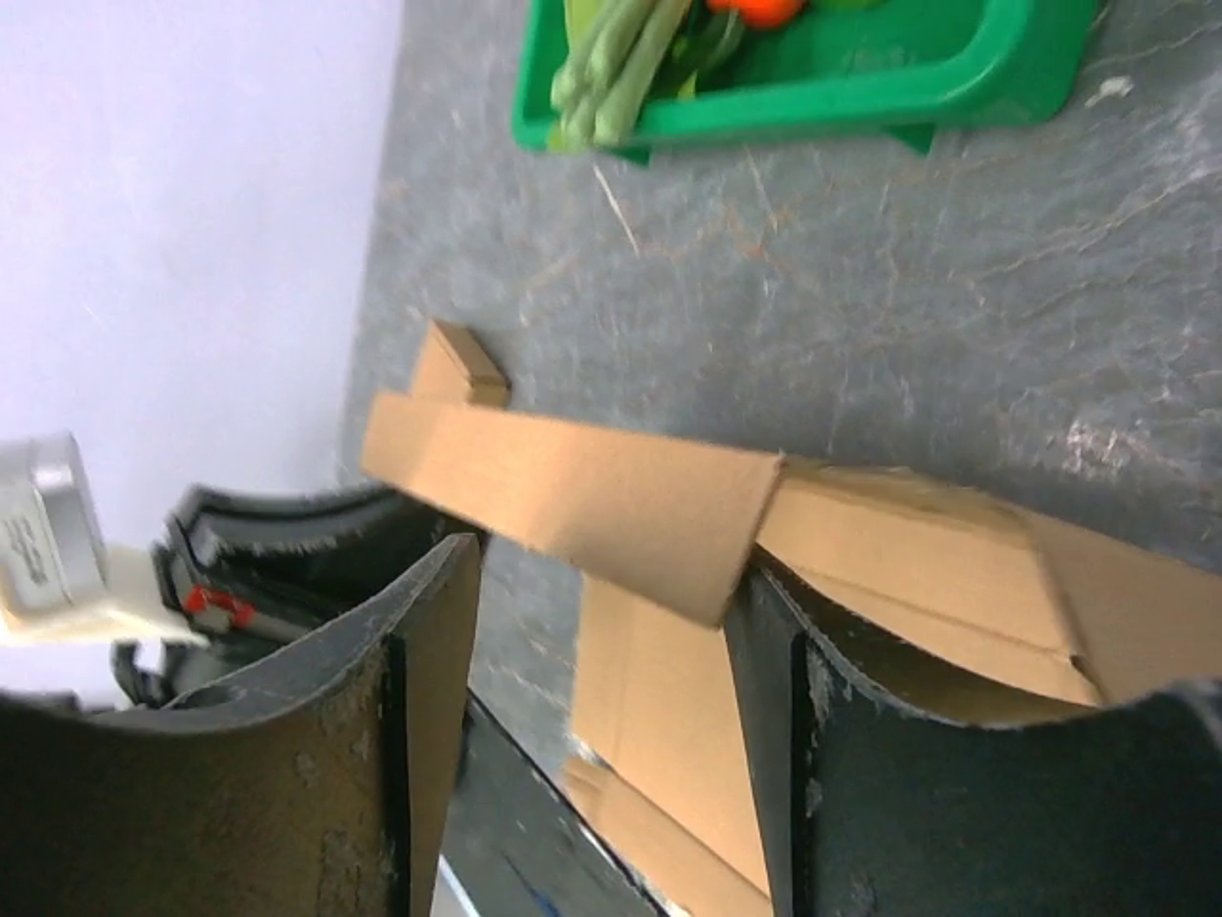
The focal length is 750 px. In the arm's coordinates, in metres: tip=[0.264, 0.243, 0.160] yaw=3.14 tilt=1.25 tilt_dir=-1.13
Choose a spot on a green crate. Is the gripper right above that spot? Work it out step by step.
Green crate: at (1007, 65)
Where the gripper would land: (597, 551)
Error right in the image ≈ 0.053 m
Error up in the image ≈ 0.115 m
Image right, in the arm's axes = (cos(yaw), sin(yaw)) = (cos(3.14), sin(3.14)) = (-1.000, 0.002)
Image up, in the arm's axes = (-sin(yaw), cos(yaw)) = (-0.002, -1.000)
Move = error right · image right + error up · image up = 0.053 · (-1.000, 0.002) + 0.115 · (-0.002, -1.000) = (-0.053, -0.115) m
Target = tip + move = (0.264, 0.243) + (-0.053, -0.115) = (0.211, 0.128) m
Length of the move = √((-0.053)² + (-0.115)²) = 0.127 m
Lined up (within 0.02 m)? 0.127 ≥ 0.02, so no
